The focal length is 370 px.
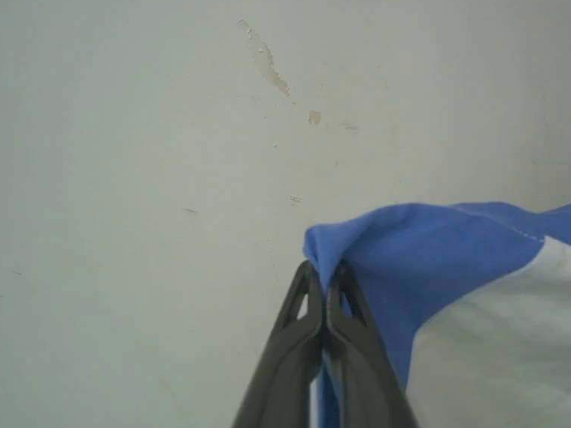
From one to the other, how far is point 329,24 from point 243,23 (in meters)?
0.09

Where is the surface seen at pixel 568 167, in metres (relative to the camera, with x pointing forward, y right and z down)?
(0.472, 0.398, -0.066)

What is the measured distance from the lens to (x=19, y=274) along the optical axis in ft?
1.47

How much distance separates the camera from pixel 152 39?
39.4 cm

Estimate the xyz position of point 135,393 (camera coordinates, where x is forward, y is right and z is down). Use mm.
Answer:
(503, -192, 233)

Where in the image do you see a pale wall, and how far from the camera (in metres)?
[84,143], 0.417 metres

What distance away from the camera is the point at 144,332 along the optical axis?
481 millimetres

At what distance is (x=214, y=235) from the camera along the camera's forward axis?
0.46 meters

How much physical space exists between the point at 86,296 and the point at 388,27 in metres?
0.47

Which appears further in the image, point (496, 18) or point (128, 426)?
point (128, 426)

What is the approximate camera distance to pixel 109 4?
0.38 metres

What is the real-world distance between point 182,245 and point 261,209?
0.10 meters

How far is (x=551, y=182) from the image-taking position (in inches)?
18.74

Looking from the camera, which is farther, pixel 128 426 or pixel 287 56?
pixel 128 426

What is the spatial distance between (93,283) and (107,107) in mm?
200

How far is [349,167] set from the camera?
0.45 metres

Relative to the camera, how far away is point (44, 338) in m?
0.47

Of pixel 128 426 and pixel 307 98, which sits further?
pixel 128 426
